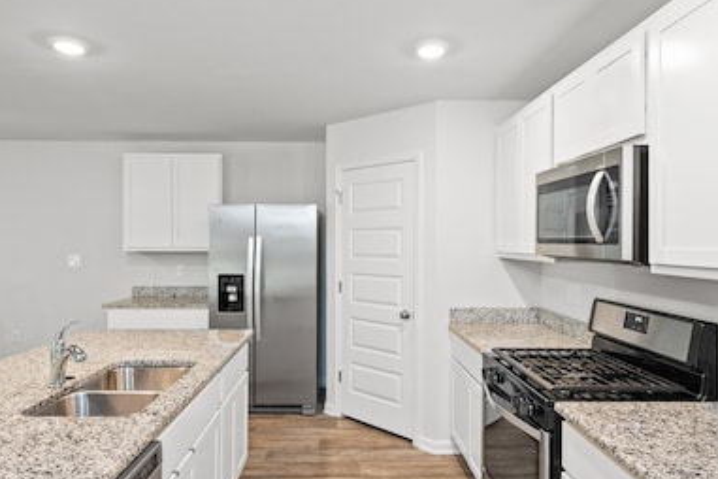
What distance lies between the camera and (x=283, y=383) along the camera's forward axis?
4.51m

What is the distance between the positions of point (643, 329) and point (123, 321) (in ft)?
12.7

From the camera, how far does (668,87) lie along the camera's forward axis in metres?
1.77

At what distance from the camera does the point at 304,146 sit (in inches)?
210

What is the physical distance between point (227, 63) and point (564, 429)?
8.08ft

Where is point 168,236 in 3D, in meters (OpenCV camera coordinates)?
(-1.79, -0.02, 4.90)

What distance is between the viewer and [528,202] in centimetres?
301

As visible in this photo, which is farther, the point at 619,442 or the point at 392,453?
the point at 392,453

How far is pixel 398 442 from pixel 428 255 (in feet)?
4.50

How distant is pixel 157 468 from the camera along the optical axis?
1530 millimetres

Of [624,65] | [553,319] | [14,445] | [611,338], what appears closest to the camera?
[14,445]

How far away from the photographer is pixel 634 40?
197 cm

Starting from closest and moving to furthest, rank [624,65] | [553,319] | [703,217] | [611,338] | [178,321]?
[703,217] < [624,65] < [611,338] < [553,319] < [178,321]

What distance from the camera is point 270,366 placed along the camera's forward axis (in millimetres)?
4517

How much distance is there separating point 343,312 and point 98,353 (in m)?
2.13

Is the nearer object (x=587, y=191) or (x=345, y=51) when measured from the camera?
(x=587, y=191)

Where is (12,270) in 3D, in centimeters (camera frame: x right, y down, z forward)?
(-349, 32, 522)

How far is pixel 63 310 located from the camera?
17.1ft

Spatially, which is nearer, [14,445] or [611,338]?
[14,445]

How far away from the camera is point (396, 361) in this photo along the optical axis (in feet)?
12.9

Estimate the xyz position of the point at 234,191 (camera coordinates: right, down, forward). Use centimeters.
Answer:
(-126, -48, 532)

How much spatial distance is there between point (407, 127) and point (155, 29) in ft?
6.39

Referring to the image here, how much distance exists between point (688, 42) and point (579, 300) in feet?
5.92
